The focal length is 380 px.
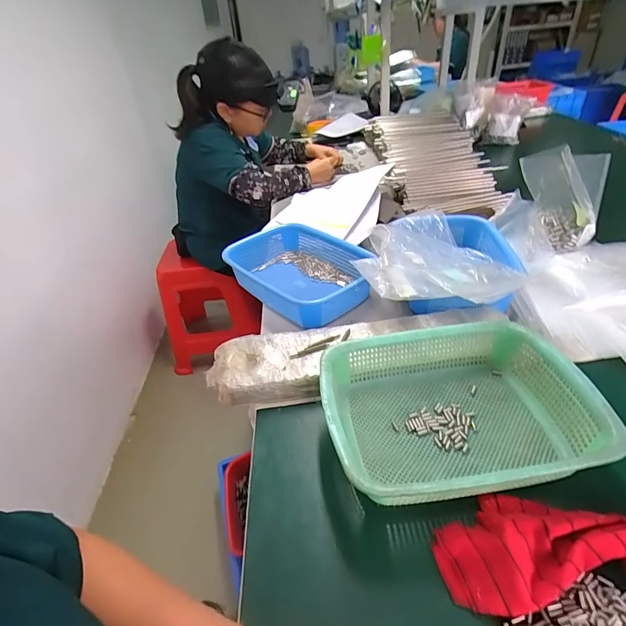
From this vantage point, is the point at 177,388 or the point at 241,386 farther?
the point at 177,388

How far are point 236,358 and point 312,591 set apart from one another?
0.30m

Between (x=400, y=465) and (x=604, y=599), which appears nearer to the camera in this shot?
(x=604, y=599)

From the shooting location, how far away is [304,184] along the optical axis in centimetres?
117.1

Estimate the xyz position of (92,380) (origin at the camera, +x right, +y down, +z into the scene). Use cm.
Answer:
(-88.9, 27.1, 154.0)

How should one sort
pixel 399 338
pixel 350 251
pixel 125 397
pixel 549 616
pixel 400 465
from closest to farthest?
pixel 549 616 < pixel 400 465 < pixel 399 338 < pixel 350 251 < pixel 125 397

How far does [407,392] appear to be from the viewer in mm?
532

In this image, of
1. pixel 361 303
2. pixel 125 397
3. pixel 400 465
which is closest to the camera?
pixel 400 465

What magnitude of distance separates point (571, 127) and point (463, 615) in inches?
68.75

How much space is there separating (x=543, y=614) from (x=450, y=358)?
291 millimetres

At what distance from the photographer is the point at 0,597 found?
184 mm

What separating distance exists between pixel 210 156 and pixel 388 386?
32.05 inches

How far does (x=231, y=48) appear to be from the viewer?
977mm

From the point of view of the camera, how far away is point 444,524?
1.318 ft

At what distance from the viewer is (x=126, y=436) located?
136.2 centimetres

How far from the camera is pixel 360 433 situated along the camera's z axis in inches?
19.15

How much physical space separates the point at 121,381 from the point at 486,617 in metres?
1.53

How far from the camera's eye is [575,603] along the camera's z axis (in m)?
0.34

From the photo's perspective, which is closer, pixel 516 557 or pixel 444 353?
pixel 516 557

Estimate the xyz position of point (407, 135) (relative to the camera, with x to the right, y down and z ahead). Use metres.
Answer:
(0.279, -0.521, 1.134)

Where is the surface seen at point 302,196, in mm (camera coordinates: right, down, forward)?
(-32, -337, 1109)

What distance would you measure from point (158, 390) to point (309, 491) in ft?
4.12

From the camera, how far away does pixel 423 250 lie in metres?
0.71
